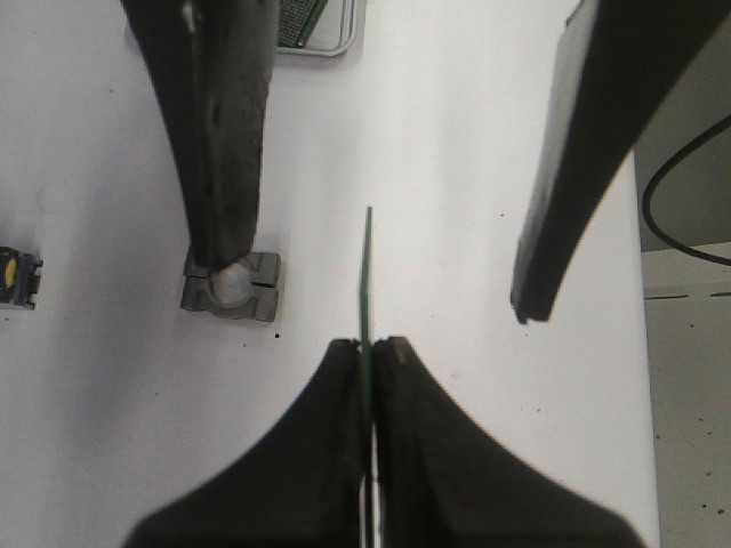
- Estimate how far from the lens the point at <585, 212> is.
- approximately 0.106 m
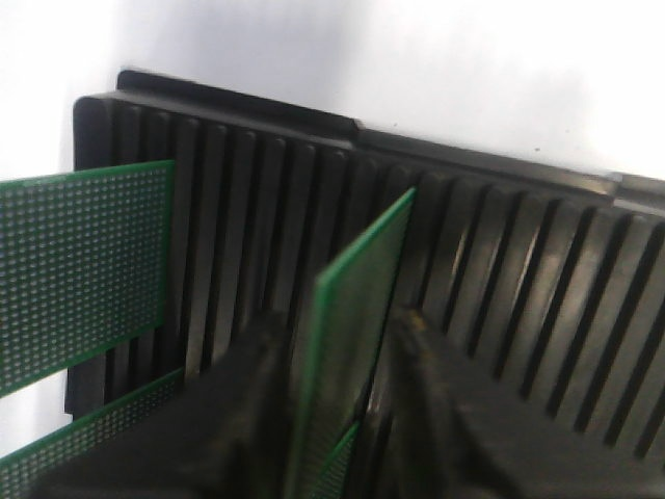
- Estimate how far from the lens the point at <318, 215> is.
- approximately 0.159 m
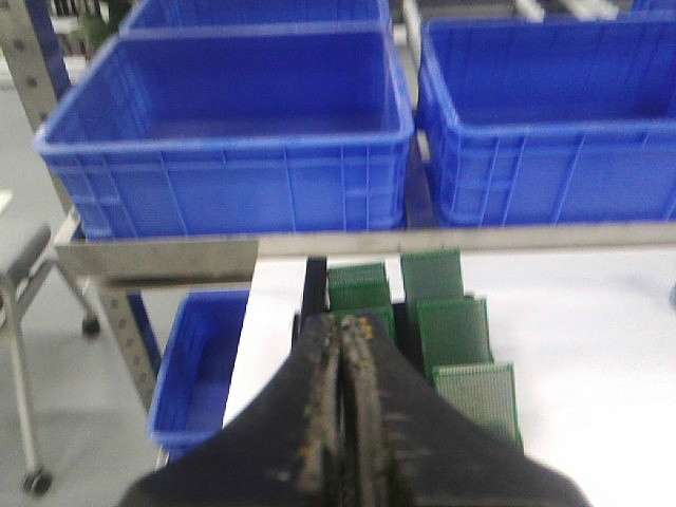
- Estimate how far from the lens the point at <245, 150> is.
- approximately 0.571 m
